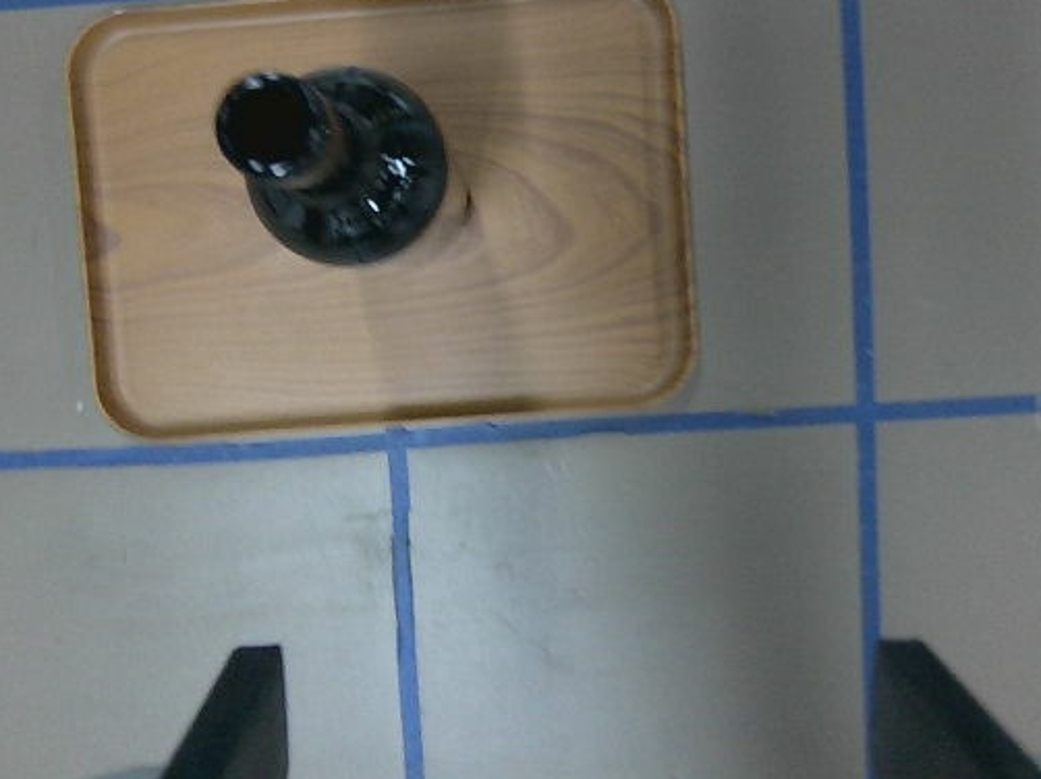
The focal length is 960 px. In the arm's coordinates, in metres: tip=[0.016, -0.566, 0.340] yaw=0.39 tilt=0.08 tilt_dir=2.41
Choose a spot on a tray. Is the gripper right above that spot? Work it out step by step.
Tray: pixel (554, 305)
Spot straight below the gripper: (543, 406)
Error right in the picture: about 0.006 m
Error up in the picture: about 0.052 m
Picture right, in the arm's axes = (cos(yaw), sin(yaw)) = (cos(0.39), sin(0.39)) = (0.925, 0.380)
Picture up, in the arm's axes = (-sin(yaw), cos(yaw)) = (-0.380, 0.925)
Move = error right * picture right + error up * picture up = 0.006 * (0.925, 0.380) + 0.052 * (-0.380, 0.925) = (-0.014, 0.050) m
Target = tip + move = (0.016, -0.566) + (-0.014, 0.050) = (0.002, -0.516) m
Distance to move = sqrt((-0.014)^2 + 0.050^2) = 0.052 m
Lined up (within 0.02 m)? 0.052 >= 0.02, so no
